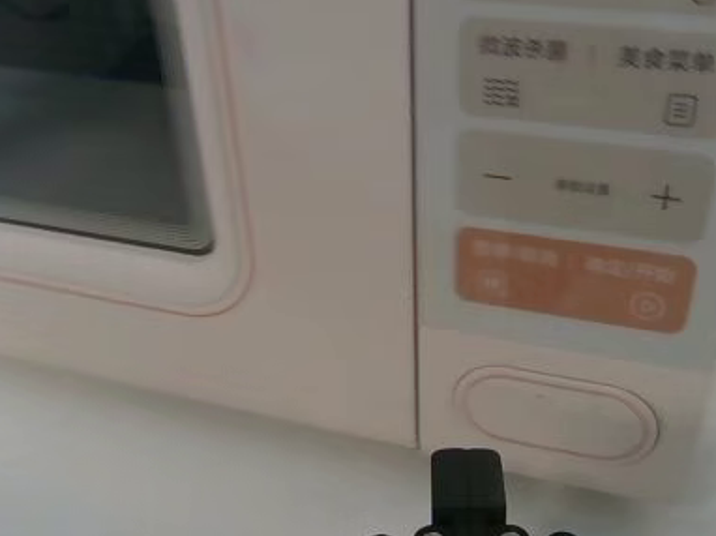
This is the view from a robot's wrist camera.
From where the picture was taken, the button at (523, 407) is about 213 mm away.
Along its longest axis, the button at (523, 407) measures 57 mm.
